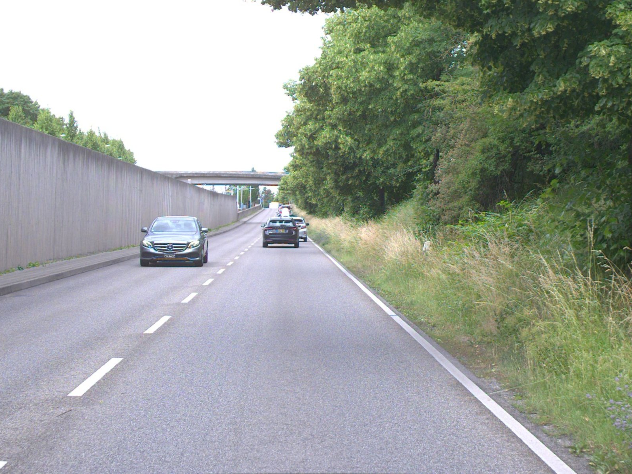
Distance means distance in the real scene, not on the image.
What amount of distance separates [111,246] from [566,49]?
32.1 metres

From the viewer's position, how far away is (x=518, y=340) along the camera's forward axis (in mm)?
14845

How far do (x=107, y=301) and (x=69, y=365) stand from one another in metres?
9.71

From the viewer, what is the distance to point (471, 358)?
14.7 m

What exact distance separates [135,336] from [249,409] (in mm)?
6301

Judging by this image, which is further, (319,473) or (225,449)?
(225,449)

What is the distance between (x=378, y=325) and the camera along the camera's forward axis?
19071 millimetres

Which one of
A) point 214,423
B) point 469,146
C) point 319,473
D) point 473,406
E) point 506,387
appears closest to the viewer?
point 319,473

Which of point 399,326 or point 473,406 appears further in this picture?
point 399,326

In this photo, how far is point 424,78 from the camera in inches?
1312

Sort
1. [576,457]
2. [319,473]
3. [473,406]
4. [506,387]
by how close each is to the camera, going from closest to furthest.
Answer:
[319,473] → [576,457] → [473,406] → [506,387]

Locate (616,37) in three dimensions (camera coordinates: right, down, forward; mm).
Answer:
(3104, -2048, 13990)

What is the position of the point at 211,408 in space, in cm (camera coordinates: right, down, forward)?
(-83, 135, 1073)

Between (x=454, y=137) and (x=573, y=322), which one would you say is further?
(x=454, y=137)

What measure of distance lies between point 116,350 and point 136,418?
5100 millimetres

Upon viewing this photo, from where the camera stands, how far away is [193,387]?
12.0 meters

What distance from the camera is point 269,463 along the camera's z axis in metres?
8.34

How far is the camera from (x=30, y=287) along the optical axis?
1037 inches

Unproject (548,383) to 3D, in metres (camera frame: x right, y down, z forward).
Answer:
(1.98, 1.24, 11.54)

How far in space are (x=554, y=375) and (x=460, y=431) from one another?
247cm

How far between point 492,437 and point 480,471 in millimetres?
1189

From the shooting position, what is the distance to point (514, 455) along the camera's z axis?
28.9ft

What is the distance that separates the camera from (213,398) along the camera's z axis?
11337mm
